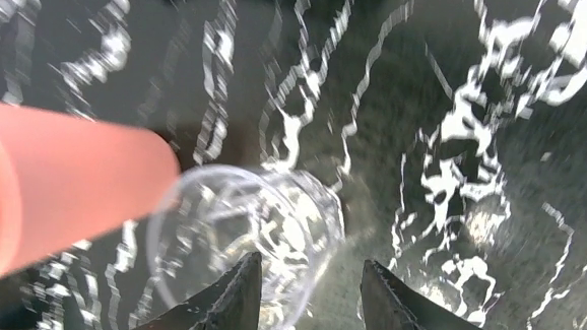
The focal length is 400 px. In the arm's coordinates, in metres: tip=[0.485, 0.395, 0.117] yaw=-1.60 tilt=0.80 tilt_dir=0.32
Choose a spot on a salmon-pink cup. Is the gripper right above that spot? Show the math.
Salmon-pink cup: at (66, 177)
Where the gripper would land: (365, 221)
Offset right in the picture: about -0.123 m
Offset up in the picture: about 0.030 m
Picture right, in the arm's axes = (cos(yaw), sin(yaw)) = (cos(-1.60), sin(-1.60)) = (-0.029, -1.000)
Picture up, in the arm's axes = (-sin(yaw), cos(yaw)) = (1.000, -0.029)
Move = offset right * picture right + offset up * picture up = -0.123 * (-0.029, -1.000) + 0.030 * (1.000, -0.029) = (0.034, 0.122) m
Goal = tip + move = (0.485, 0.395) + (0.034, 0.122) = (0.519, 0.517) m
Length of the move = sqrt(0.034^2 + 0.122^2) = 0.127 m
Lined up (within 0.02 m)? 0.127 >= 0.02, so no
